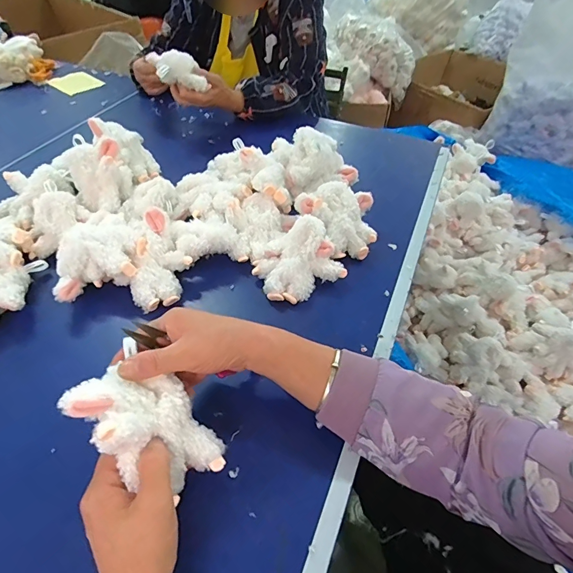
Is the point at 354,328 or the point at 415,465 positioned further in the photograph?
the point at 354,328

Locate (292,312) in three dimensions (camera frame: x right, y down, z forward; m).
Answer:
(0.008, 0.035, 0.508)

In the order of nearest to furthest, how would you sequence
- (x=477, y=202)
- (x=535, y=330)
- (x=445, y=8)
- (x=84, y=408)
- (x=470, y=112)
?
(x=84, y=408) < (x=535, y=330) < (x=477, y=202) < (x=470, y=112) < (x=445, y=8)

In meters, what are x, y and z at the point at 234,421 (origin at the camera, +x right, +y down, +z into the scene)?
(-0.056, 0.145, 0.412)

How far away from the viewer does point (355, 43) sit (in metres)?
1.485

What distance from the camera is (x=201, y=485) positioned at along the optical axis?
36.2cm

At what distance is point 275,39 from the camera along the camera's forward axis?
91.6 cm

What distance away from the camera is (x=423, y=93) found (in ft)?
5.138

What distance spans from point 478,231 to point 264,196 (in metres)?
0.770

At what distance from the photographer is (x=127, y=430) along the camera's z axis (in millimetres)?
285

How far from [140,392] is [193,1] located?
1.005 metres

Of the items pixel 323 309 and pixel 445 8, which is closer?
pixel 323 309

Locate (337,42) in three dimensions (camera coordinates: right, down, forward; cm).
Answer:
(19.6, -94.4, 148.2)

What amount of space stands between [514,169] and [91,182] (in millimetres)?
1180

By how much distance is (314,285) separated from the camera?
1.733 ft

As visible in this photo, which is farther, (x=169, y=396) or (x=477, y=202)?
(x=477, y=202)

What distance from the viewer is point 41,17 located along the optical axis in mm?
1658

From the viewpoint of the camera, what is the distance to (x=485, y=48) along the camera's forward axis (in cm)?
181.9

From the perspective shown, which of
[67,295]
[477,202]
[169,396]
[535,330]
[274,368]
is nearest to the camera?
[169,396]

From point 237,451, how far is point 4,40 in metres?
1.248

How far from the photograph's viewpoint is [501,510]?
0.310m

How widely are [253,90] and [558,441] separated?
795mm

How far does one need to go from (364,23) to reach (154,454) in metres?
1.706
